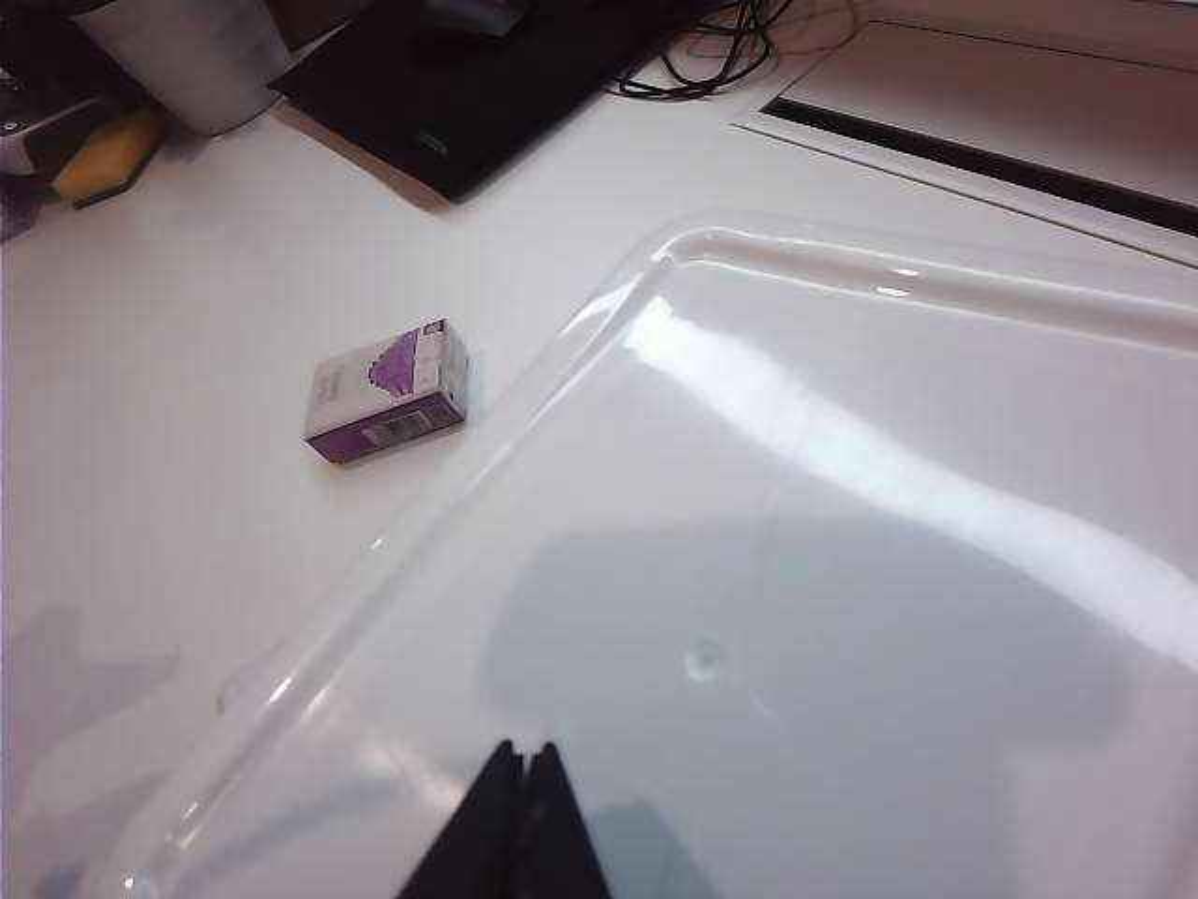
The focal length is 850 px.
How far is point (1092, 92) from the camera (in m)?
0.396
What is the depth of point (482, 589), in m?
0.345
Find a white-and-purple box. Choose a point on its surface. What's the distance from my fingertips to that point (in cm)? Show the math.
Where the fingertips would meet: at (530, 778), depth ~ 9.6 cm
White-and-purple box: at (394, 392), depth ~ 40.1 cm
Forward = object depth - fingertip depth = 40.1 - 9.6 = 30.5 cm
Right of the fingertips ~ -9.3 cm
Down from the fingertips ~ -6.3 cm
Distance = sqrt(forward**2 + right**2 + down**2) = sqrt(30.5**2 + (-9.3)**2 + (-6.3)**2) = 32.5 cm
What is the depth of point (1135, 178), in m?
0.355
